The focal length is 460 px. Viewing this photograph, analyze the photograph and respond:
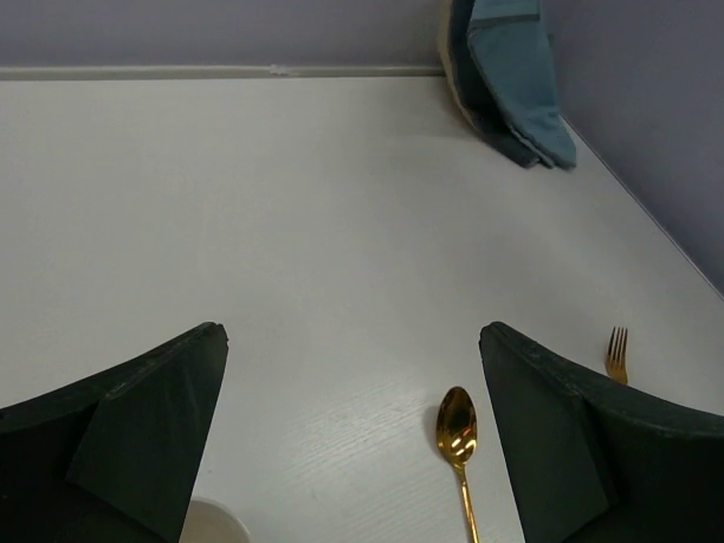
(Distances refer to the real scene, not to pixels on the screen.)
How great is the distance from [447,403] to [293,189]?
0.942 ft

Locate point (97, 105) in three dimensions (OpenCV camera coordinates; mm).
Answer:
(-293, -184, 517)

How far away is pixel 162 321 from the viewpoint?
0.40 meters

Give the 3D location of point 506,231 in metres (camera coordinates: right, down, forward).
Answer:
(0.191, -0.053, 0.605)

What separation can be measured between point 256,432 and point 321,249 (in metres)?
0.20

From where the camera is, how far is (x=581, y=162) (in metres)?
0.77

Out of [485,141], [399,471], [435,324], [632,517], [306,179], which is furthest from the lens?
[485,141]

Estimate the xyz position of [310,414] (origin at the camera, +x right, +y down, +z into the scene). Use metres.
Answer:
(-0.044, 0.122, 0.393)

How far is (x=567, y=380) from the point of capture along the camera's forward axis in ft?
0.30

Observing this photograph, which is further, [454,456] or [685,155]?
[685,155]

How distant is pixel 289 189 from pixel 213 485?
315 mm

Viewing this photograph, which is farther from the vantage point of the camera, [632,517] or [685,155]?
[685,155]

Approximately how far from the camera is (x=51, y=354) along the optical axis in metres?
0.36

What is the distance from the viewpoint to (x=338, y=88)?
670mm

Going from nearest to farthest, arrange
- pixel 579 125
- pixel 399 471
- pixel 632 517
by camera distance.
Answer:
pixel 632 517 → pixel 399 471 → pixel 579 125

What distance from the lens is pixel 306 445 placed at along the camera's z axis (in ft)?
1.24

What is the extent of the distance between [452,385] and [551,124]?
517 mm

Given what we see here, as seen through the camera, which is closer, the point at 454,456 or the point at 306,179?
the point at 454,456

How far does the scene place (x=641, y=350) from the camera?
21.99 inches

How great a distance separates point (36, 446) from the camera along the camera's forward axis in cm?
6.6

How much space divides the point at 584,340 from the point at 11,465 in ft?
1.88

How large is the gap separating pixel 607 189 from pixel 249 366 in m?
0.64

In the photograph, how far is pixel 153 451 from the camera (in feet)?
0.33
